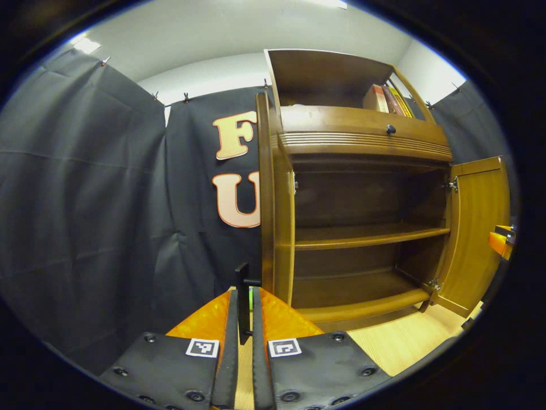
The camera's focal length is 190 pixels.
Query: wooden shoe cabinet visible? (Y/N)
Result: Y.
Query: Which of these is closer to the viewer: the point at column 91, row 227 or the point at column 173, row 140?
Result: point at column 91, row 227
